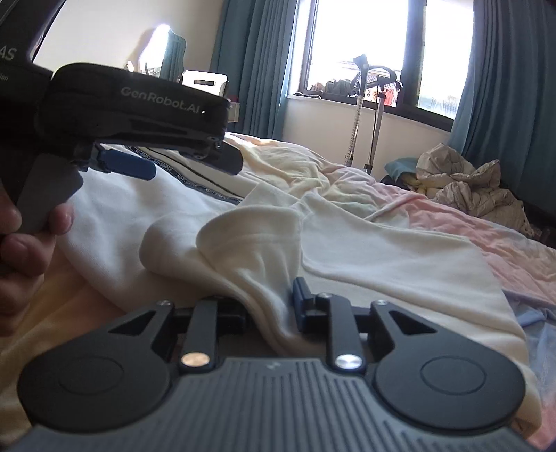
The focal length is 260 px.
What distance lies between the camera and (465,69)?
45.88 inches

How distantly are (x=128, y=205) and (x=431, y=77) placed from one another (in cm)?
194.8

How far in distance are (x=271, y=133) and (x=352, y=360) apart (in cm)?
187.2

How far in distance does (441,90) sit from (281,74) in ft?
3.760

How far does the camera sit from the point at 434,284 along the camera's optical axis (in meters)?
0.191

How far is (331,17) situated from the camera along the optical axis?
1516 mm

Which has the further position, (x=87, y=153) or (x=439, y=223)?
(x=439, y=223)

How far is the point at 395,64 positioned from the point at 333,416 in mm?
2043

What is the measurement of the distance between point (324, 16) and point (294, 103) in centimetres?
82.6

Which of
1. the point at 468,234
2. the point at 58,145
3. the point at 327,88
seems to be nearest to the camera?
the point at 58,145

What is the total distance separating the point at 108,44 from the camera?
1.013 m

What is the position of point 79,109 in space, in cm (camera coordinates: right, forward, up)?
(-7.9, 7.6, 4.7)

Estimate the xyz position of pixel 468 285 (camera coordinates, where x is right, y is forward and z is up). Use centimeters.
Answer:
(18.7, 19.0, -5.9)

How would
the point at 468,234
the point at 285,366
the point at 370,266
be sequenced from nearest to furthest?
1. the point at 285,366
2. the point at 370,266
3. the point at 468,234

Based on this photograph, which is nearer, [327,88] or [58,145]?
[58,145]

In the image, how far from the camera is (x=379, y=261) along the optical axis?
235 mm

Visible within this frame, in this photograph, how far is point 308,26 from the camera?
5.188 feet

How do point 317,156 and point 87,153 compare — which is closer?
point 87,153

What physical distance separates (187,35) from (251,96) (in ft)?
2.355

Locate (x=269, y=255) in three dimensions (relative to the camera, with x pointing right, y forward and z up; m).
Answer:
(-0.001, 0.115, -0.014)

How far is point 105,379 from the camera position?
1.67 inches

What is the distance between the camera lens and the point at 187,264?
110mm

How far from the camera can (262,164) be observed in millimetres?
495
